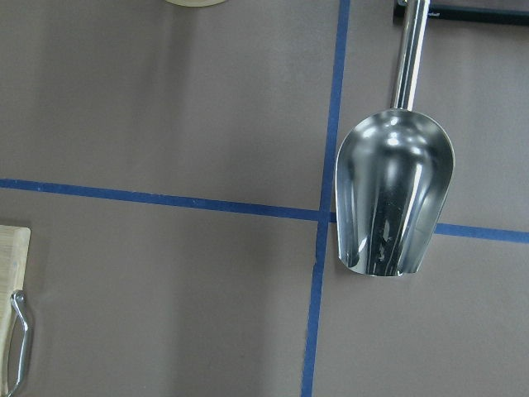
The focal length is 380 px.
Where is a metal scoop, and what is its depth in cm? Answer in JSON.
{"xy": [393, 169], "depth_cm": 32.8}
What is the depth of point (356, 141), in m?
0.327
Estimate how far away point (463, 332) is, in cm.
34.5
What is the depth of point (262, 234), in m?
0.367
